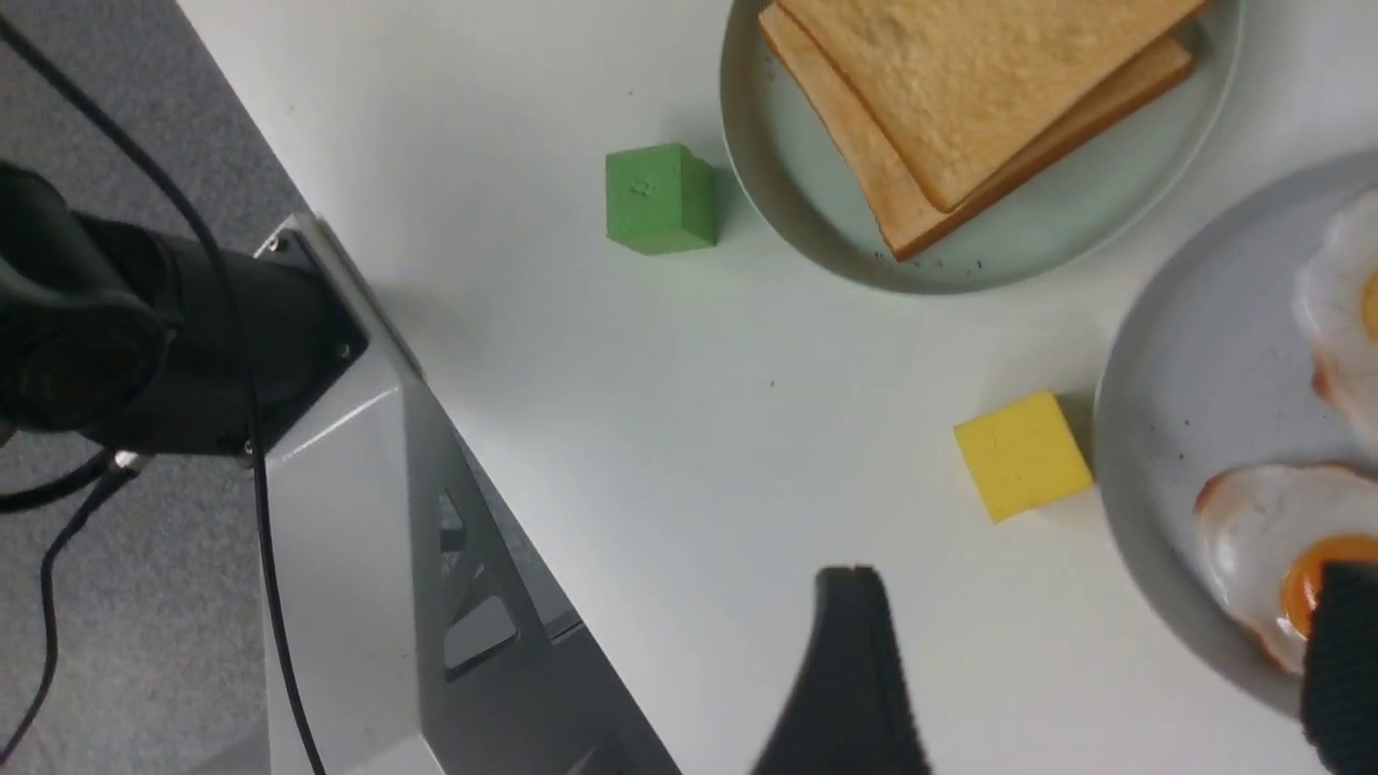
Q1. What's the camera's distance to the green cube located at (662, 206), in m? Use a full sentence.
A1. The estimated depth of the green cube located at (662, 206) from the camera is 0.386 metres.

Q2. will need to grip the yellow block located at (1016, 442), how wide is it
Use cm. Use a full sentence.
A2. The yellow block located at (1016, 442) has a width of 3.4 centimetres.

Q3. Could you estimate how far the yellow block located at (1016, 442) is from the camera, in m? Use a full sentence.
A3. From the lens, the yellow block located at (1016, 442) is about 0.329 metres away.

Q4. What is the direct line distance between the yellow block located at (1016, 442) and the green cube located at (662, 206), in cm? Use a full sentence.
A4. distance from the yellow block located at (1016, 442) to the green cube located at (662, 206) is roughly 16.3 centimetres

